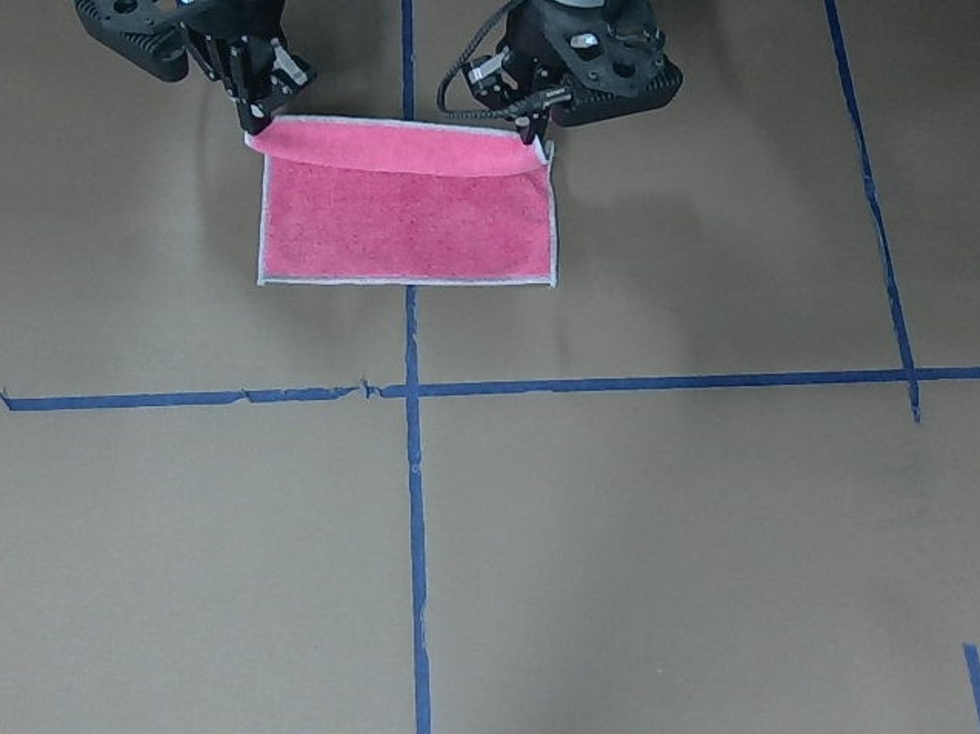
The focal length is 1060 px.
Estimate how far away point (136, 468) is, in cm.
80.4
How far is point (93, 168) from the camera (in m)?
0.898
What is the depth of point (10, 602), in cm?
75.5
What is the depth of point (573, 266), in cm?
88.3
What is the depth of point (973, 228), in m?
0.916
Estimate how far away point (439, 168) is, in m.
0.871
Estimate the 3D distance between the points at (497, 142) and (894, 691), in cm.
50.0
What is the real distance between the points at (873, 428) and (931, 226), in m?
0.195
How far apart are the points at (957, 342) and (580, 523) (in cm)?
35.2
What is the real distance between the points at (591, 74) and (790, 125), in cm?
36.5
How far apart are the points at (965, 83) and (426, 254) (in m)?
0.521
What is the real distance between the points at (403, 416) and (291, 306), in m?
0.128
